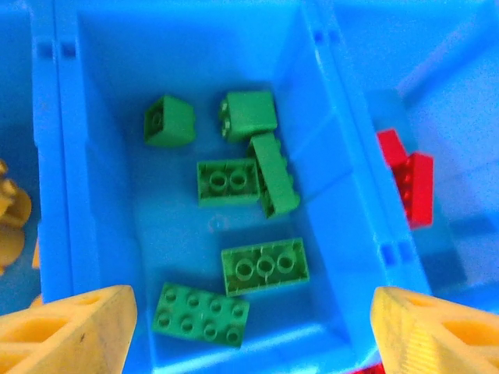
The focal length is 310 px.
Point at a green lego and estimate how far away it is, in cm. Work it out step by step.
Pixel: (168, 124)
Endpoints: (169, 96), (169, 146)
Apparent size = 146 − 96 = 50 px
Actual size ≈ 4.1 cm
Distance from the camera = focal length × actual size ÷ apparent size = 310 × 4.1 ÷ 50 = 25.4 cm
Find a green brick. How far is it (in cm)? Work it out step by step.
Pixel: (189, 313)
Endpoints: (158, 306), (245, 326)
Apparent size = √((245 − 158)² + (326 − 306)²) = 89 px
Actual size ≈ 6.3 cm
Distance from the camera = focal length × actual size ÷ apparent size = 310 × 6.3 ÷ 89 = 21.9 cm
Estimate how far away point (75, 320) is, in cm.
6.7
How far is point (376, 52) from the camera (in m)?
0.260
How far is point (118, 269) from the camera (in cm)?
16.2
